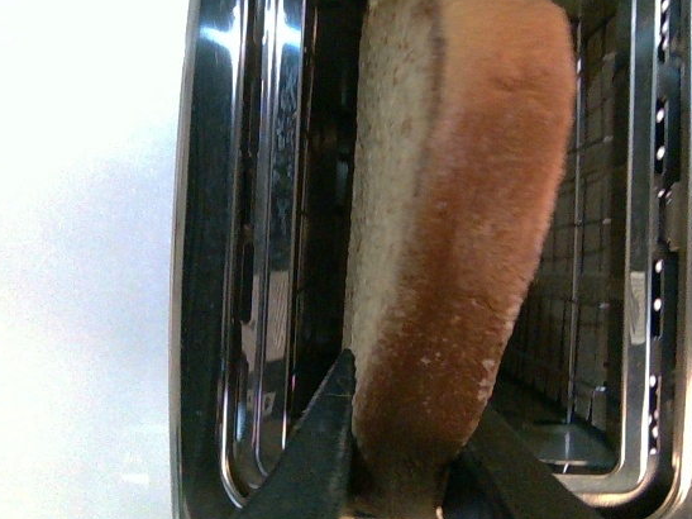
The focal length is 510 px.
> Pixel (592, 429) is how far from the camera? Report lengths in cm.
about 15.3 cm
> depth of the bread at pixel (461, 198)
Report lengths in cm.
about 5.9 cm
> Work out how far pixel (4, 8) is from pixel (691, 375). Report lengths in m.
about 0.407 m
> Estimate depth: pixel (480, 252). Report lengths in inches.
about 2.4 in
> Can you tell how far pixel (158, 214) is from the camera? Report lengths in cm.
about 32.0 cm
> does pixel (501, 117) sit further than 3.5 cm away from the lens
yes
